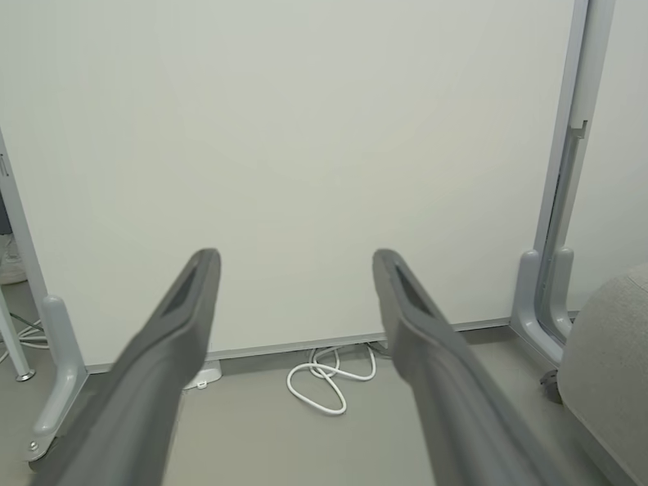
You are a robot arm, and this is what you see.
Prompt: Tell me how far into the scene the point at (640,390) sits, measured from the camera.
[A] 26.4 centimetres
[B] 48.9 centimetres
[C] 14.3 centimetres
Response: B

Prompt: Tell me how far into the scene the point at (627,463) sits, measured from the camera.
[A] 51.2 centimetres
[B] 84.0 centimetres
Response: A

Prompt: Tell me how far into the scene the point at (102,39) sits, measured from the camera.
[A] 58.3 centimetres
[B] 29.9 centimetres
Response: A

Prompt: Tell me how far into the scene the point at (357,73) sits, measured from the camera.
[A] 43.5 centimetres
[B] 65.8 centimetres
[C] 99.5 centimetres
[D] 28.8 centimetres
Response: B

